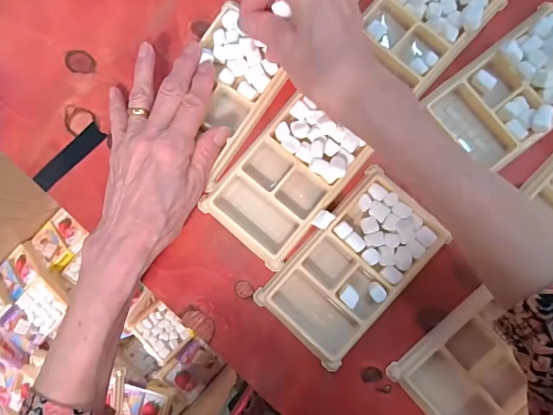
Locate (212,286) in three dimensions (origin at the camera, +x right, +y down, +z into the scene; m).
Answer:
(-0.050, 0.062, 0.321)

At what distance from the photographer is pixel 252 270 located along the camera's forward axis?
1.058 ft

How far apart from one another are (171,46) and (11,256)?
0.481 m

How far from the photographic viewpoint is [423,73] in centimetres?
32.4

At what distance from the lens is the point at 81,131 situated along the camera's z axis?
0.337 m

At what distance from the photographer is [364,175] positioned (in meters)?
0.325

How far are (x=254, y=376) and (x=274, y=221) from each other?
11.8cm

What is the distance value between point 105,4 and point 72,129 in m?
0.110

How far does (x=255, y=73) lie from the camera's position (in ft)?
1.079

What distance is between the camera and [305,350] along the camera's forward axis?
1.032ft

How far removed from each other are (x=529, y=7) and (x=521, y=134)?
0.353ft

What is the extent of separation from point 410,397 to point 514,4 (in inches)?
12.40

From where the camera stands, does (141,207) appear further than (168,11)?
No

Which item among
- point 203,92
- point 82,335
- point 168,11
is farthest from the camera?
point 168,11

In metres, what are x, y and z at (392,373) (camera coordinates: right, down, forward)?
(0.085, 0.121, 0.309)

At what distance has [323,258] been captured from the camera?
1.060 ft

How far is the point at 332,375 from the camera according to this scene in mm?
313

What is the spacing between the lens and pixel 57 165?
1.086 feet

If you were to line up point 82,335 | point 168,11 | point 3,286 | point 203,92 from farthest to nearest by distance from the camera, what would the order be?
point 3,286, point 168,11, point 203,92, point 82,335

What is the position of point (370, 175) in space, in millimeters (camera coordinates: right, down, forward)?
(71, -24, 320)

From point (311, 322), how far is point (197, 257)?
0.101 meters

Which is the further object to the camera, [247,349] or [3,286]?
[3,286]
